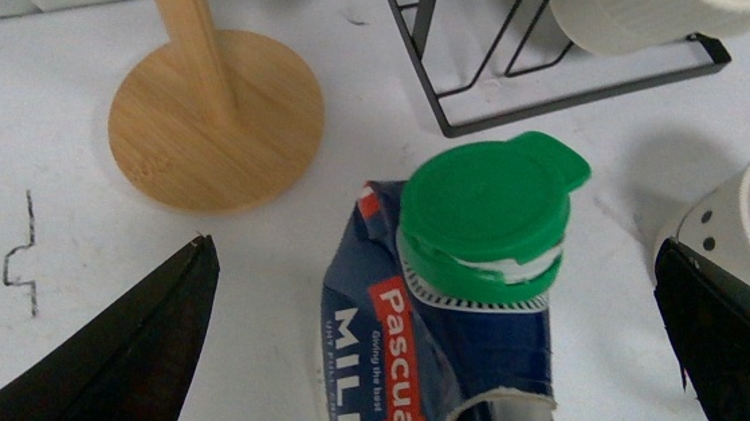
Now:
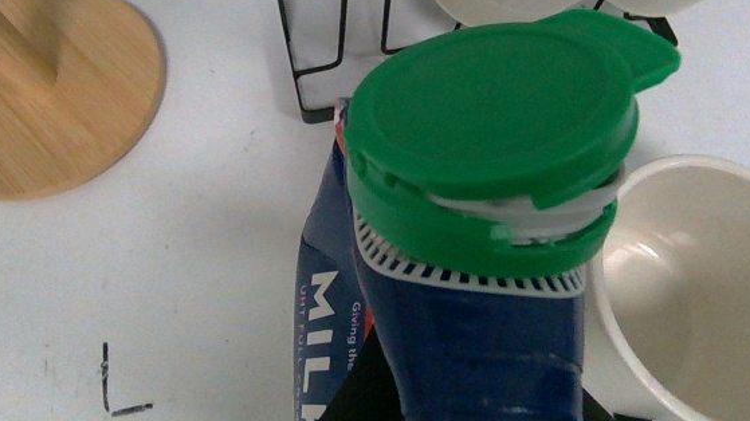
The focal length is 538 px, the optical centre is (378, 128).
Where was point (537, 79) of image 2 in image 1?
moved
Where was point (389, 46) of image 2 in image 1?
[510, 71]
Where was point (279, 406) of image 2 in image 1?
hidden
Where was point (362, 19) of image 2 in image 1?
[475, 48]
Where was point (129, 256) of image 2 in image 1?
[325, 256]
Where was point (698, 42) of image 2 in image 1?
[740, 56]
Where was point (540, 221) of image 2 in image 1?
moved
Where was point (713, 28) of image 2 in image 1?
out of view
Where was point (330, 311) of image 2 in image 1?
moved
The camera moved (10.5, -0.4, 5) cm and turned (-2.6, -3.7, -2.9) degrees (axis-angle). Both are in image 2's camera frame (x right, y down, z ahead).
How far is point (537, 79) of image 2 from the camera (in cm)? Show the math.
Same point in image 1: it moved, so can't triangulate
Depth by eye ≈ 6.7 cm
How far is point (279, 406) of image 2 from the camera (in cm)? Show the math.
Same point in image 1: hidden, so can't triangulate
Depth by eye ≈ 23.1 cm
